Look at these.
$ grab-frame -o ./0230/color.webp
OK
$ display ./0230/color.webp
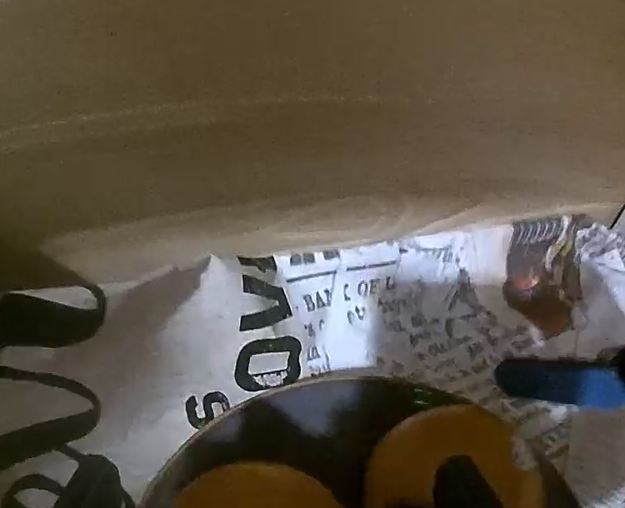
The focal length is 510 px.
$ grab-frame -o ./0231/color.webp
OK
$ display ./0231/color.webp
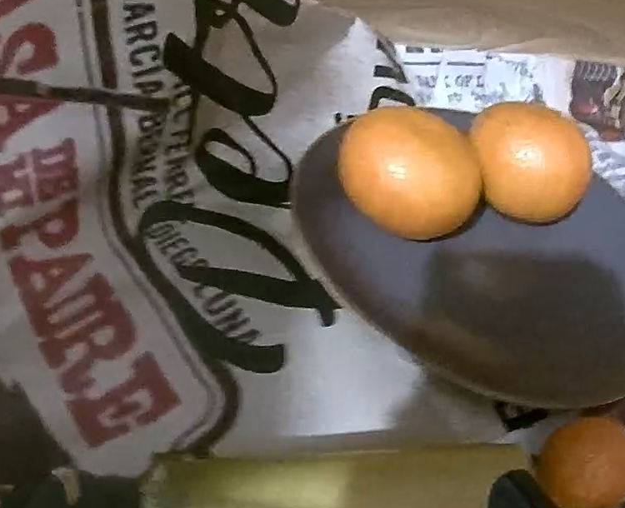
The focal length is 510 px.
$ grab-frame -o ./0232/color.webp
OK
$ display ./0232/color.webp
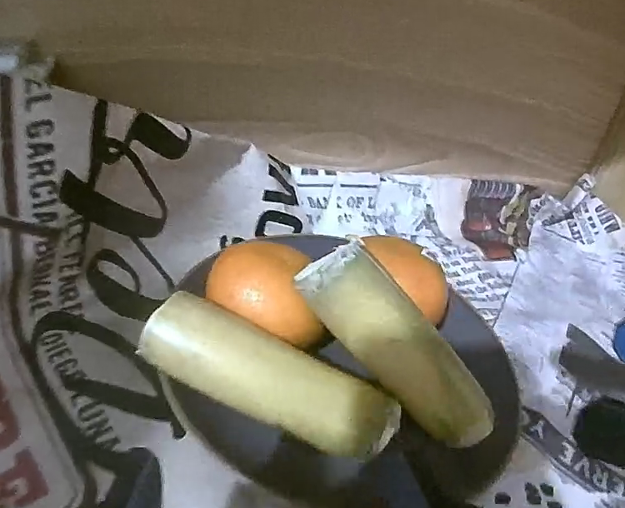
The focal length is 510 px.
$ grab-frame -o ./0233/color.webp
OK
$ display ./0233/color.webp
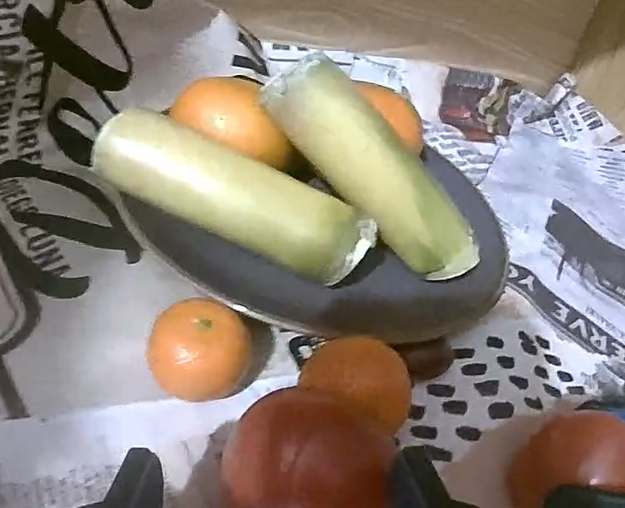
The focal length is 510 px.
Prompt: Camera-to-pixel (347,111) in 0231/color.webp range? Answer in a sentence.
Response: The camera is 0.301 m from pixel (347,111) in 0231/color.webp.

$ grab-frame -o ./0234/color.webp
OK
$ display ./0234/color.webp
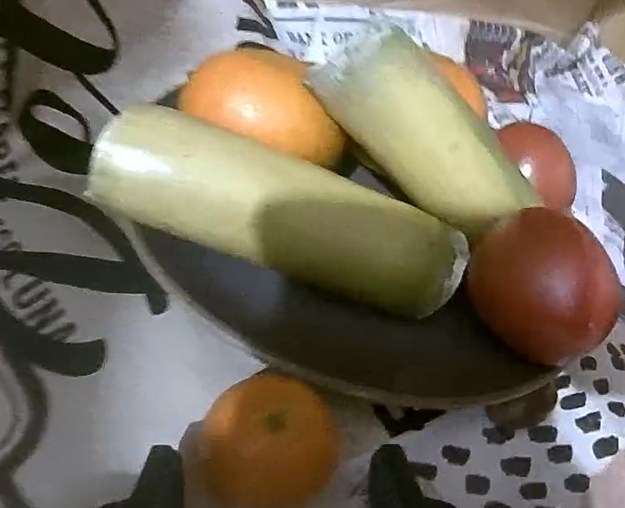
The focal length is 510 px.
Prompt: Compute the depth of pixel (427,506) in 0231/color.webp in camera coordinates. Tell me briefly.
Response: Looks like 0.125 m.

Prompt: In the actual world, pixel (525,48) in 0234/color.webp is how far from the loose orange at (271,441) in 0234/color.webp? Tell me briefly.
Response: approx 0.430 m

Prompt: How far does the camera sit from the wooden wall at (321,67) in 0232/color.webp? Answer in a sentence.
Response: The depth is 0.346 m.

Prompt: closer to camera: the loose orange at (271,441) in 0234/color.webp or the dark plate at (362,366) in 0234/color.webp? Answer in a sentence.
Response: I'd say the loose orange.

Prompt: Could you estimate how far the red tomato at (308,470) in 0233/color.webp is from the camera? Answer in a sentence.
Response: The depth is 0.114 m.

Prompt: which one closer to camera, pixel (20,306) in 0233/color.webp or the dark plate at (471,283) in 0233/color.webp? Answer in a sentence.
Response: Pixel (20,306) in 0233/color.webp is closest.

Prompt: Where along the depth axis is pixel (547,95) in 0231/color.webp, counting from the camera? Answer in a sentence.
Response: Its depth is about 0.379 m.

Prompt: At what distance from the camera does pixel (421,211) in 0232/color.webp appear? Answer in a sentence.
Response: It's 0.433 m away.

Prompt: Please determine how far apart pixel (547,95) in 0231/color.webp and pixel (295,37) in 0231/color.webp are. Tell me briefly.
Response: Around 0.239 m.

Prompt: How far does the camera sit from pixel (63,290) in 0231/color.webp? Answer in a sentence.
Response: The camera is 0.199 m from pixel (63,290) in 0231/color.webp.

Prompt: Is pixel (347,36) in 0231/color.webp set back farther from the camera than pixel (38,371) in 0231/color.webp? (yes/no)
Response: yes

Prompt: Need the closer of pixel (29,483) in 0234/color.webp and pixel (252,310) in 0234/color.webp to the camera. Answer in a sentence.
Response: Pixel (29,483) in 0234/color.webp is closer to the camera.

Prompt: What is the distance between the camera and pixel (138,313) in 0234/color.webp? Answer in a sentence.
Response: Pixel (138,313) in 0234/color.webp sits about 0.152 m away.

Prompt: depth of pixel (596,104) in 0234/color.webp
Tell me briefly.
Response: Looks like 0.417 m.

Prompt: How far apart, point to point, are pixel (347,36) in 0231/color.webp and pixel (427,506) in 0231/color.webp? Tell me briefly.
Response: Just about 0.257 m.

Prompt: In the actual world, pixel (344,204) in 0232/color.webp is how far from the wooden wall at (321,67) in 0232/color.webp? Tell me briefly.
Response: 0.112 m or so.

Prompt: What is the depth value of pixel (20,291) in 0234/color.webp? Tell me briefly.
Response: Somewhere near 0.146 m.

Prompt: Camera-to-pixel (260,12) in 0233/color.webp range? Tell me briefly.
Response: About 0.346 m from the camera.

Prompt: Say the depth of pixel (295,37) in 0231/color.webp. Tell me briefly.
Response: Around 0.250 m.

